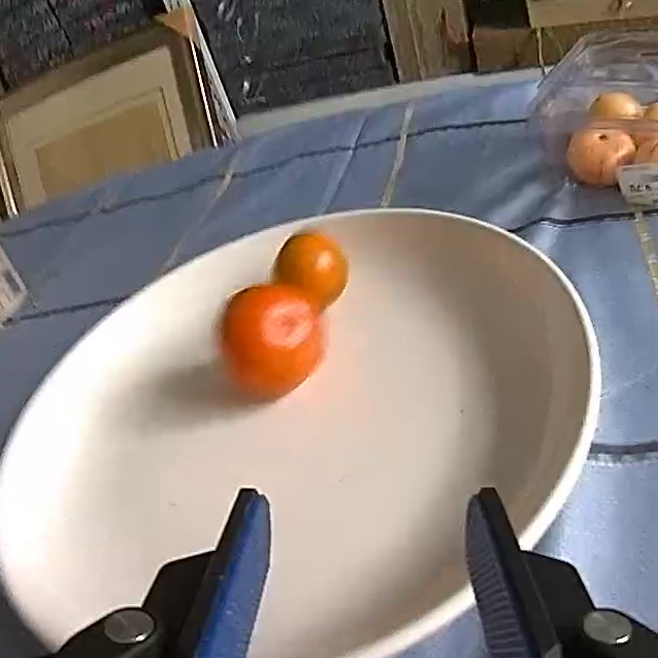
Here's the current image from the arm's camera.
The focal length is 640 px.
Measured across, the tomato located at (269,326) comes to 46 millimetres.
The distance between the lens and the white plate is 262 millimetres.
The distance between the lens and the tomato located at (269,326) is 266 millimetres.
